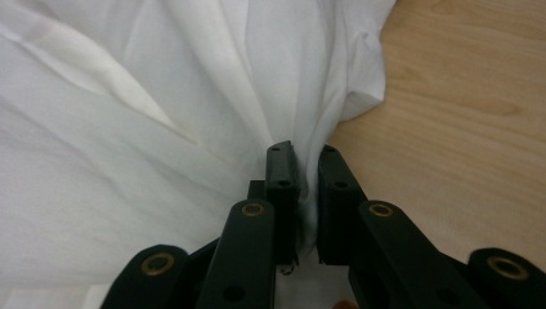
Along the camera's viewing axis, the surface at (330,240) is 0.07m out.
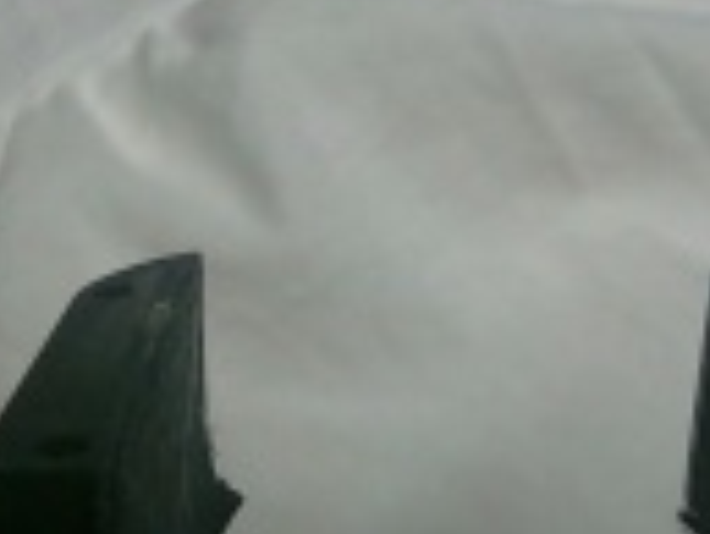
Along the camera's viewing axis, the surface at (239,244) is 0.20m out.
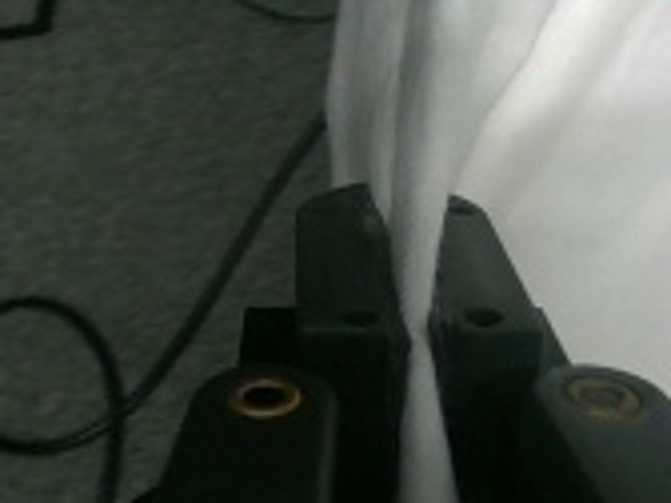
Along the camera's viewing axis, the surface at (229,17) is 0.91m out.
